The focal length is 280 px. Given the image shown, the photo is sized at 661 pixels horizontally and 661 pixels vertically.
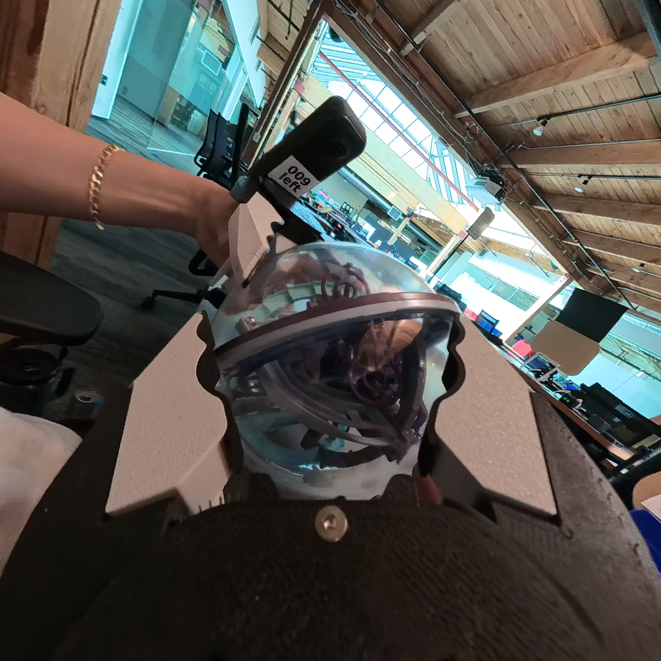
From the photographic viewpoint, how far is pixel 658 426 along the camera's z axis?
70.50 inches

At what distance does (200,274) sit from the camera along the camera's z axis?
4.019ft

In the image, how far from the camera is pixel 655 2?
5.823 ft

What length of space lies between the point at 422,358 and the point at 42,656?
0.131 m

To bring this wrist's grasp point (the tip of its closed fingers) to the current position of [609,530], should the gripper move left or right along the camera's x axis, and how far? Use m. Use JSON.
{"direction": "right", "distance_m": 0.053}

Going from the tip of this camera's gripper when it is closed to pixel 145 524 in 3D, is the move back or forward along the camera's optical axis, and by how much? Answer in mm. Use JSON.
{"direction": "back", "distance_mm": 100}

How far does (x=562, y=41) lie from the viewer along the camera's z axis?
9.207ft

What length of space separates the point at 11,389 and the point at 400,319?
2.780 ft

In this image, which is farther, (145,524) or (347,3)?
(347,3)

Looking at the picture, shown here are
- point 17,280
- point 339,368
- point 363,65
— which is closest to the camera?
point 339,368

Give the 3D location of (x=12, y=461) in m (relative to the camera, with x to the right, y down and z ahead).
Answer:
(-0.183, 0.075, 0.160)

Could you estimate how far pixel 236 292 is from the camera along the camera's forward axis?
5.71 inches

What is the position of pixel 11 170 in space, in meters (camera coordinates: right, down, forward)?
(-0.241, -0.121, 0.209)

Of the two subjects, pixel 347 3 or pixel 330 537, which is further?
pixel 347 3

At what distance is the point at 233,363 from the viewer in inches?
4.57

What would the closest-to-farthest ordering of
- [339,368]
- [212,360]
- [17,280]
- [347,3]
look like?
[212,360], [339,368], [17,280], [347,3]

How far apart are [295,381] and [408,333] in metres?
0.055

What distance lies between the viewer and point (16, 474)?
156 mm

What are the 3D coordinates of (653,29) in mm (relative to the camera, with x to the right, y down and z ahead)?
(2181, -2036, 1874)

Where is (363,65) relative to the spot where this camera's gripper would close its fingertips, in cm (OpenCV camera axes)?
(57.7, -464.2, 471.5)

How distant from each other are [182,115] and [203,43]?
1055 millimetres

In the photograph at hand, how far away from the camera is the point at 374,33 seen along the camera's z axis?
3960mm

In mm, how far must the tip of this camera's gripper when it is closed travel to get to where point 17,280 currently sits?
275

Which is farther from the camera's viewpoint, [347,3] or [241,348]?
[347,3]

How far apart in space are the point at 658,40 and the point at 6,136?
3.545m

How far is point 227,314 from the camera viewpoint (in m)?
0.138

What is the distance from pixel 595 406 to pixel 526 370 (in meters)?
0.519
